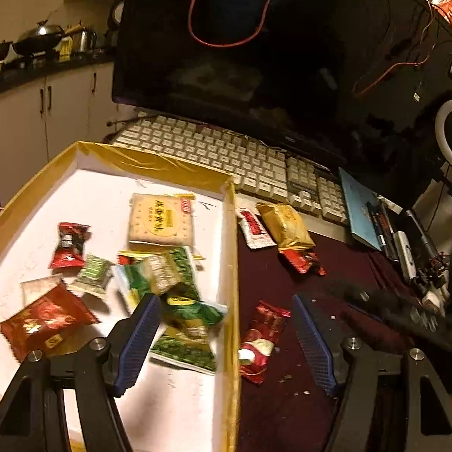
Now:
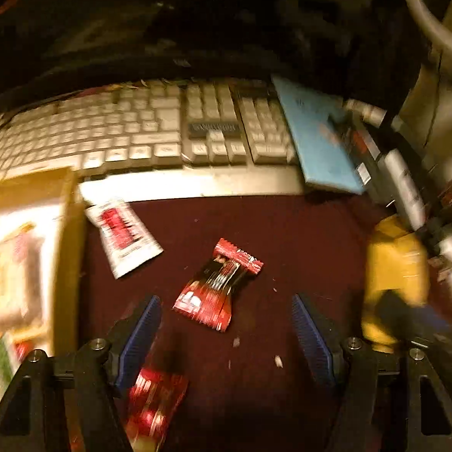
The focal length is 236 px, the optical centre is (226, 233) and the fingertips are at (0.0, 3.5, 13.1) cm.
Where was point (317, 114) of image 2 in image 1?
[361, 198]
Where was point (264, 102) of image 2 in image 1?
[332, 184]
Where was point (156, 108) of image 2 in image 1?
[271, 163]
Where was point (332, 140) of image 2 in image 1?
[367, 216]
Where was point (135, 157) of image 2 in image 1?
[262, 188]
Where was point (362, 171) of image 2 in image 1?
[382, 239]
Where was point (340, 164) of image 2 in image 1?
[370, 231]
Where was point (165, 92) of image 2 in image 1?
[276, 155]
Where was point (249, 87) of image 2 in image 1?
[324, 172]
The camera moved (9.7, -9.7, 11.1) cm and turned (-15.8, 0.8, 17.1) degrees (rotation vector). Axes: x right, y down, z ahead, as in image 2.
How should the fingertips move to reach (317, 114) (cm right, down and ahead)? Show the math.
Same point in image 1: (361, 198)
Lens distortion: too large to triangulate
Estimated depth ≈ 25.7 cm
Right of the camera ≈ 11.7 cm
Down from the camera ≈ -15.2 cm
From the fingertips = (right, down, depth) - fingertips = (11.7, -15.2, 25.7) - (0.0, 3.5, 13.1) = (11.7, -18.7, 12.6) cm
Is that point where the fingertips would close? no
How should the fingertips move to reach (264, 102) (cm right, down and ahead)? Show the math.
Same point in image 1: (332, 184)
Lens distortion: too large to triangulate
Estimated depth ≈ 25.6 cm
Right of the camera ≈ 4.7 cm
Down from the camera ≈ -16.1 cm
From the fingertips = (right, down, depth) - fingertips = (4.7, -16.1, 25.6) - (0.0, 3.5, 13.1) = (4.7, -19.6, 12.5) cm
Is that point where the fingertips would close? no
